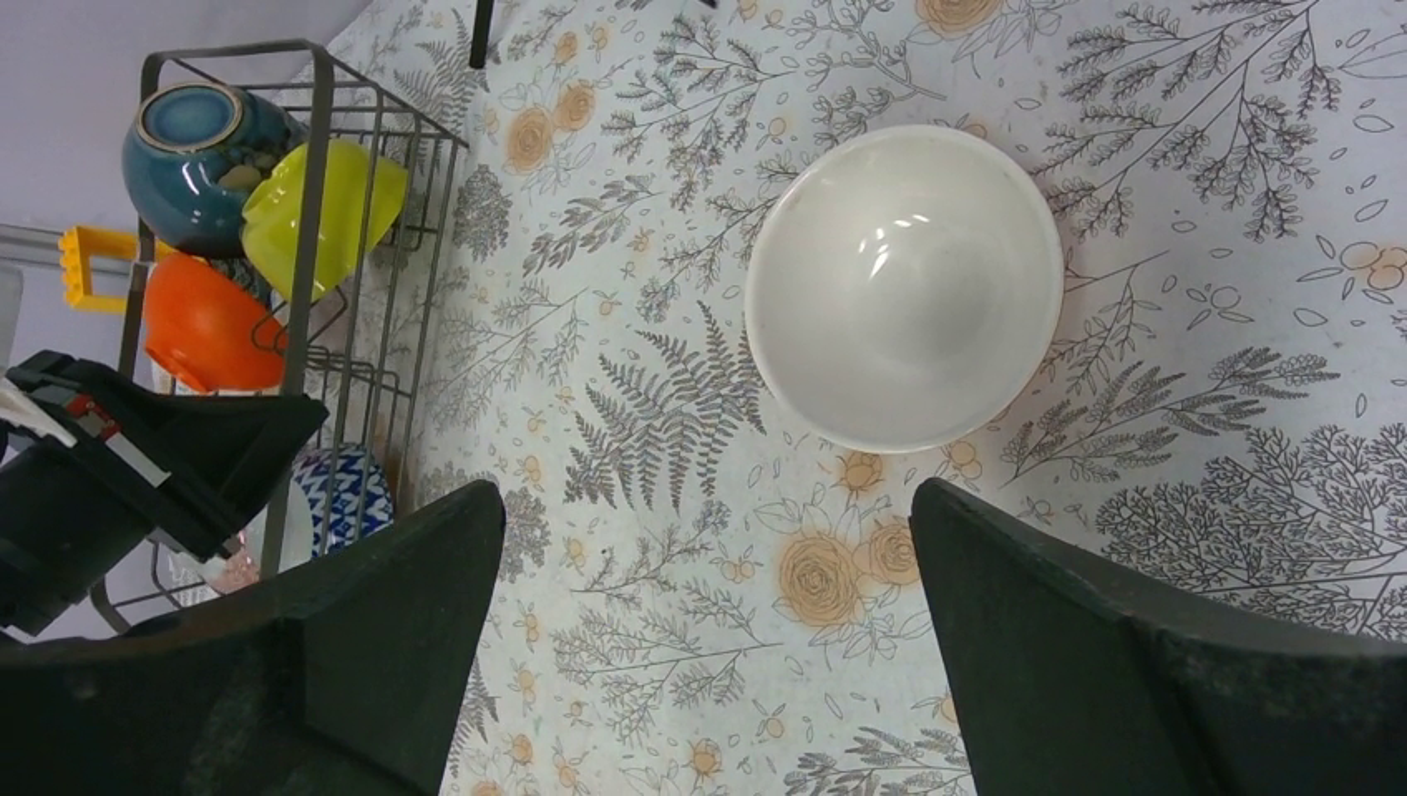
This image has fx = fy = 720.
The white-inside bowl at <906, 269> sits 11.9 in from the camera.
The width of the white-inside bowl at <906, 269> is 4.5 in.
The distance from the yellow-green bowl at <276, 199> to the orange bowl at <208, 335> is 4.5 in.
